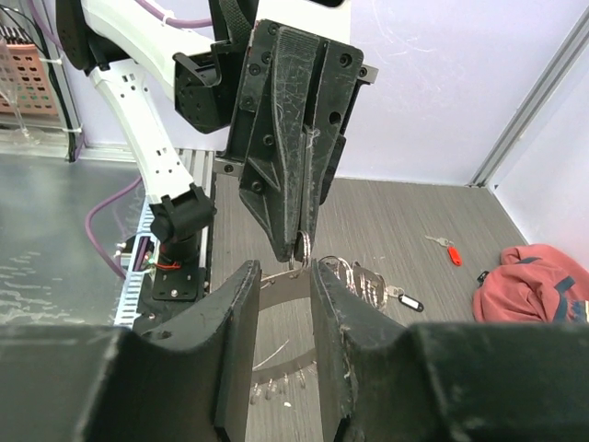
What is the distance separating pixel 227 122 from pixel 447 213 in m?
0.681

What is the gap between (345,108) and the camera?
19.9 cm

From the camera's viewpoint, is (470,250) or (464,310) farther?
(470,250)

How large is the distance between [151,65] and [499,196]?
902mm

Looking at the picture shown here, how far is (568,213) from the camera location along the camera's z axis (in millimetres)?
751

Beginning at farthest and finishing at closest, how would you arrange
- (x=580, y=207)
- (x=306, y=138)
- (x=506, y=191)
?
1. (x=506, y=191)
2. (x=580, y=207)
3. (x=306, y=138)

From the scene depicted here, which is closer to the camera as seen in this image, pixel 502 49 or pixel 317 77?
pixel 317 77

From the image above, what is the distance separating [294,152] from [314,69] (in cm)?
5.1

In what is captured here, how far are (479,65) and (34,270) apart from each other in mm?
934

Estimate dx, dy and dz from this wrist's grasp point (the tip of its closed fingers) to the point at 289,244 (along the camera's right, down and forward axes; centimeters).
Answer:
(0.2, -0.9, 2.0)

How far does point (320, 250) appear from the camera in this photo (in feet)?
2.322

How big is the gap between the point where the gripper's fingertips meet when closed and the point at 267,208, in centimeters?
6.9

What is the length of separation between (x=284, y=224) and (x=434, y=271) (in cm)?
62.6

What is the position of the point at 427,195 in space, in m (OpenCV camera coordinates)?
(0.339, -0.073, 0.886)

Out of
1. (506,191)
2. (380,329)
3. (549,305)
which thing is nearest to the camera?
(380,329)

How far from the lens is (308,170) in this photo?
183mm

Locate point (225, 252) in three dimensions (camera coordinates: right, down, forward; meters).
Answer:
(-0.119, 0.051, 0.667)

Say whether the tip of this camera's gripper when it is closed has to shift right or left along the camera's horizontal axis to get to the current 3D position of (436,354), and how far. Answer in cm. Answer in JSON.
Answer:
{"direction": "right", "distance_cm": 1.6}

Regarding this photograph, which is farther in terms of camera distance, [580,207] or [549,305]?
[580,207]

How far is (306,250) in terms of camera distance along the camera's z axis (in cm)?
17.1

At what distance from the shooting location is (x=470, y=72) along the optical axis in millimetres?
773

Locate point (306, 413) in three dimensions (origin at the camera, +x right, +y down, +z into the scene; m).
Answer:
(0.024, 0.261, 0.498)

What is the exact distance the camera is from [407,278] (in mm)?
694

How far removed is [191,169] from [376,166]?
46.5 cm

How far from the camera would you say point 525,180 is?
862 mm

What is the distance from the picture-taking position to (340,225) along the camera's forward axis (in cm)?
76.7

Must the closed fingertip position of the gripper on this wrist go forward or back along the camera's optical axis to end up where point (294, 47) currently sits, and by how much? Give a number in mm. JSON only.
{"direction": "forward", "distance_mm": 39}
